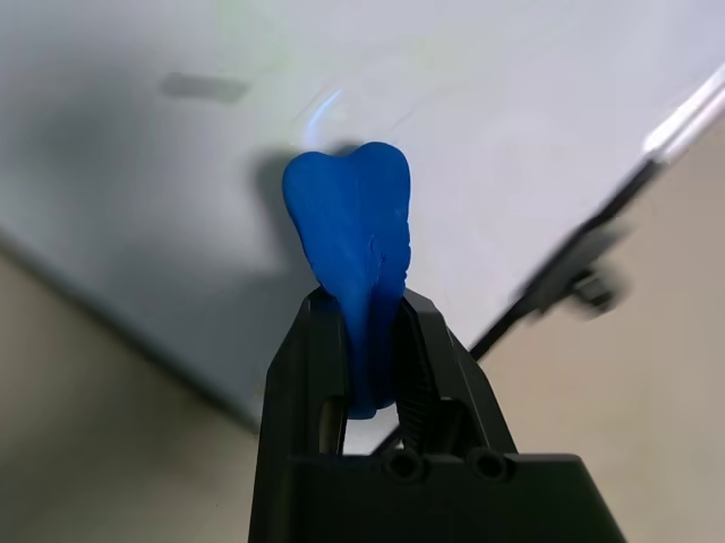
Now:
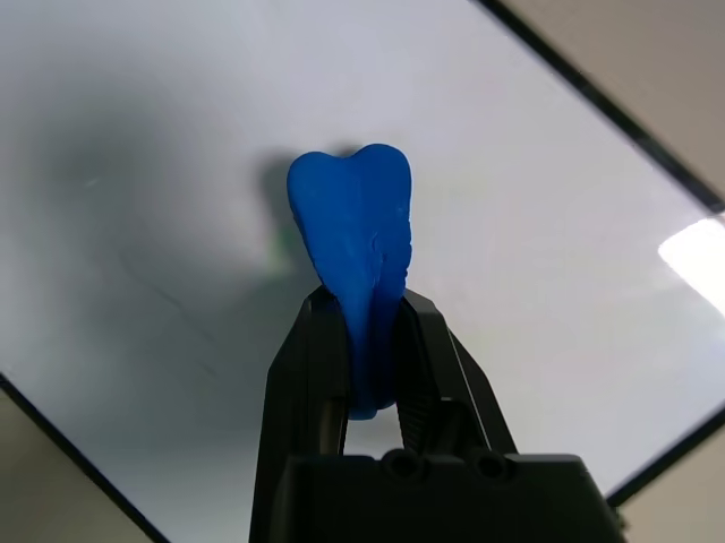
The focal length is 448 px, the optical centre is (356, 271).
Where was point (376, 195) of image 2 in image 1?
moved
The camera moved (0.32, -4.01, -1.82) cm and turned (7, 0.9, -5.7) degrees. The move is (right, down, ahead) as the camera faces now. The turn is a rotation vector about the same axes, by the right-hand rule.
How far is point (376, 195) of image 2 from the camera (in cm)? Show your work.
In image 1: it moved, so can't triangulate
Depth ≈ 12.0 cm
